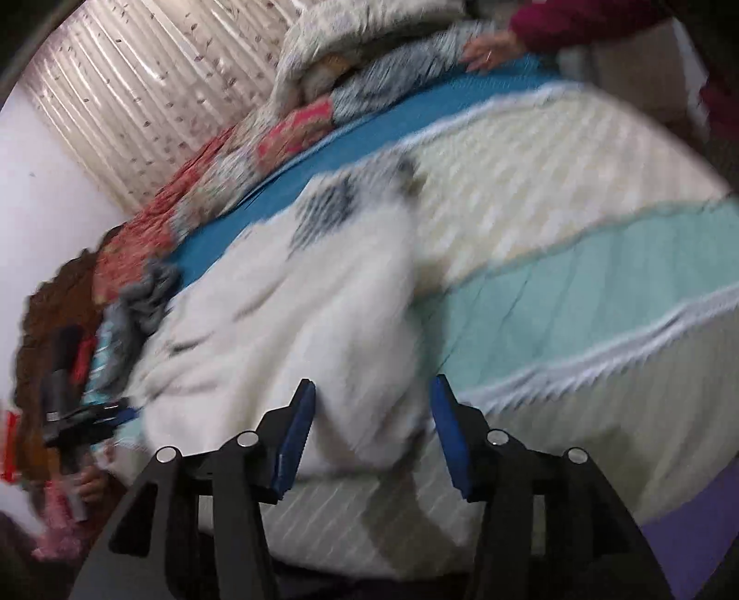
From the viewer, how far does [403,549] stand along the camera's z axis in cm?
11.1

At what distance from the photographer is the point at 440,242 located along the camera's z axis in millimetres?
213

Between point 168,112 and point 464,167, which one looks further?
point 168,112

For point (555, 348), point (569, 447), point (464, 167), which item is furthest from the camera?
point (464, 167)

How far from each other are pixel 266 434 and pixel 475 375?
106 mm

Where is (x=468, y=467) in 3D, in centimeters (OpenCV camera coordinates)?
(2.6, 4.3, 6.7)

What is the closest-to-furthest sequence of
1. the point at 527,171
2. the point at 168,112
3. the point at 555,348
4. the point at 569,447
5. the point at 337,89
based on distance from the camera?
the point at 569,447 → the point at 555,348 → the point at 527,171 → the point at 337,89 → the point at 168,112

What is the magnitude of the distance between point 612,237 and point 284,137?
74.6 cm

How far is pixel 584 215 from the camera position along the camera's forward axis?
0.145 metres

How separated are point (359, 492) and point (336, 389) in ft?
0.223

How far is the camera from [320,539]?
0.448ft

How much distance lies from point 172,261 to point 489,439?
1105mm

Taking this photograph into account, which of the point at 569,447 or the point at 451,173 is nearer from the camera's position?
the point at 569,447

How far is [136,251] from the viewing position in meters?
0.899

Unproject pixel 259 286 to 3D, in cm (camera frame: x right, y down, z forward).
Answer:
(-10.6, -2.5, 25.2)

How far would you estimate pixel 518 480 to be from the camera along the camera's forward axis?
0.183ft

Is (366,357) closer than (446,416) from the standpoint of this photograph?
No

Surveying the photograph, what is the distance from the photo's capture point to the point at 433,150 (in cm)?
30.9

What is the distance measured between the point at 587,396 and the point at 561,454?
0.095 ft

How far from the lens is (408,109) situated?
467 millimetres

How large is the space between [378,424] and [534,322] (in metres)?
0.097

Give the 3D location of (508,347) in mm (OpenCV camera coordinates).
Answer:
(71, 18, 137)

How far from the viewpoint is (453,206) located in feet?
0.745
